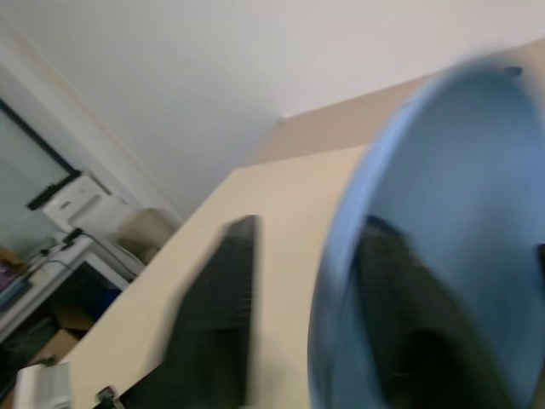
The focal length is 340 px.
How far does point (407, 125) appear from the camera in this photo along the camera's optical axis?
0.090 metres

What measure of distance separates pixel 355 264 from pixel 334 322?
0.046 feet

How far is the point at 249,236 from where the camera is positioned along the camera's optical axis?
0.082 m

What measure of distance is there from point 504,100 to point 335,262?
0.107 m

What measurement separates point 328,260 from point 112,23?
1051 millimetres

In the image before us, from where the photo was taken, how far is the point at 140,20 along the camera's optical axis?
0.845 metres

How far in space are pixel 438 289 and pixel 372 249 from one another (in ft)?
0.049

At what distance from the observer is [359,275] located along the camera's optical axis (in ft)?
0.242

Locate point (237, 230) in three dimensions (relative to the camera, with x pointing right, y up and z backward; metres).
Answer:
(-0.008, -0.007, -0.085)

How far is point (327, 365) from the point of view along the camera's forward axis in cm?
7.6

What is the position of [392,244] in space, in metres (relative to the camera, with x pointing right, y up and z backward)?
(0.027, -0.009, -0.074)

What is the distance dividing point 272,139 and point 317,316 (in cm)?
75.0

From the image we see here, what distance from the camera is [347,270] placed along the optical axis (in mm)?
76

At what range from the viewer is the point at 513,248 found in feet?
0.477

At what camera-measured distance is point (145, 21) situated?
840mm

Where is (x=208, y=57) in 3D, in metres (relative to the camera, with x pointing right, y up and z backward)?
(-0.147, 0.360, -0.824)

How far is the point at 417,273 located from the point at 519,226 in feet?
0.358

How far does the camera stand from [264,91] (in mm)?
817
